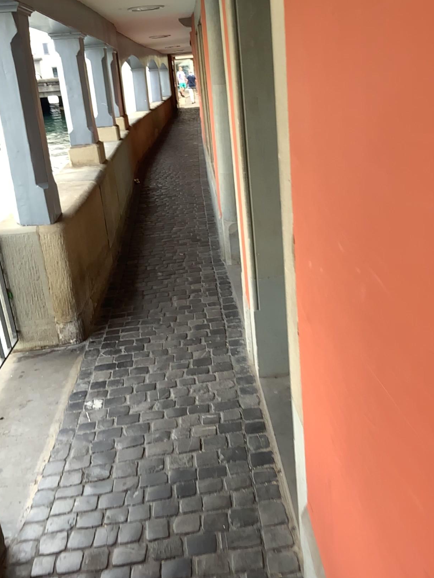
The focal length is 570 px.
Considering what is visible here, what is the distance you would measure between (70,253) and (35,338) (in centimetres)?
56

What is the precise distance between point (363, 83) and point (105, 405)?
2397mm

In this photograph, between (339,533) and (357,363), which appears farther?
(339,533)

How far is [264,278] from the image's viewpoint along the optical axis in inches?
108

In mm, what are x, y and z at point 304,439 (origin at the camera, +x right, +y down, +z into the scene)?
(202, 348, 1319)

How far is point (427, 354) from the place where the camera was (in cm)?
56

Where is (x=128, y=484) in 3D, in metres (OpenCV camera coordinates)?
(-0.34, 0.76, 2.23)

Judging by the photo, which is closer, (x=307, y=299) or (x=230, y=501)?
(x=307, y=299)

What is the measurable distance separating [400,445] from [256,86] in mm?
1840

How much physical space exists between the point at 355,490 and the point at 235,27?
196 cm

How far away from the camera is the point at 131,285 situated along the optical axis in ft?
14.0

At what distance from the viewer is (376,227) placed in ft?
2.20

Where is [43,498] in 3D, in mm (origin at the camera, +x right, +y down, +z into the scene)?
(-667, 807, 2233)

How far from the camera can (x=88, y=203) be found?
3965 millimetres

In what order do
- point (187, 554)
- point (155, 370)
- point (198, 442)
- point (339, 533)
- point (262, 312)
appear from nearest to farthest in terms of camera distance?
1. point (339, 533)
2. point (187, 554)
3. point (198, 442)
4. point (262, 312)
5. point (155, 370)

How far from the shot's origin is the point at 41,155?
3154 millimetres

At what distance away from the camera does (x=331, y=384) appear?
1055mm

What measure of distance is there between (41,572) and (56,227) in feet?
6.44

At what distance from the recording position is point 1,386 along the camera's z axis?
9.94 ft

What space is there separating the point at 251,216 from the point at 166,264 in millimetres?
2073

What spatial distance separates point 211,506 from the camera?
2.07 m

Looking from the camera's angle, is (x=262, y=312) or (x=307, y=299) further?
(x=262, y=312)

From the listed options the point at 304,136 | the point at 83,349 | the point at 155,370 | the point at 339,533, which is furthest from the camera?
the point at 83,349
